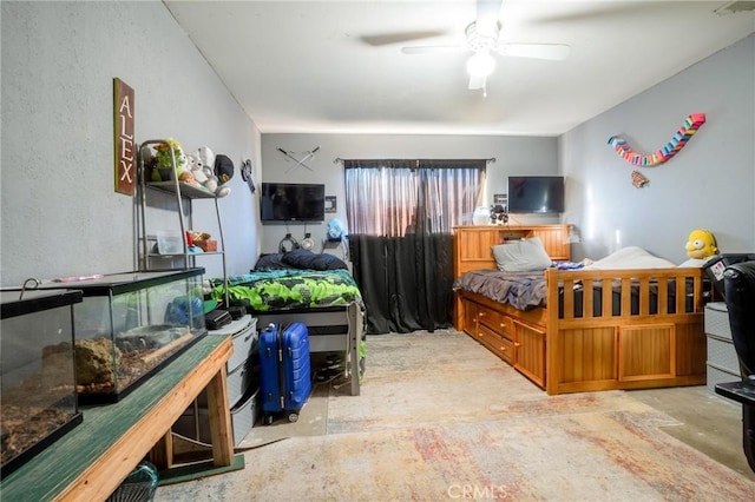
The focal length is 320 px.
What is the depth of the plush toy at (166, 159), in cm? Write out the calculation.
Endpoints: (169, 138), (169, 180)
Real size ≈ 20.8 cm
Apparent size = 180 − 138 = 42 px
Distance from the camera = focal length × real size / apparent size = 320 × 20.8 / 42 = 158.5 cm
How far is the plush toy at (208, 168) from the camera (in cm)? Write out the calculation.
Endpoints: (210, 148), (210, 192)
Real size ≈ 26.1 cm
Apparent size = 192 − 148 = 44 px
Distance from the camera = focal length × real size / apparent size = 320 × 26.1 / 44 = 189.8 cm
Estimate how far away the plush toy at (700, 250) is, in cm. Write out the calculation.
Endpoints: (685, 249), (719, 249)
Real size ≈ 25.7 cm
Apparent size = 719 − 685 = 34 px
Distance from the camera = focal length × real size / apparent size = 320 × 25.7 / 34 = 241.9 cm
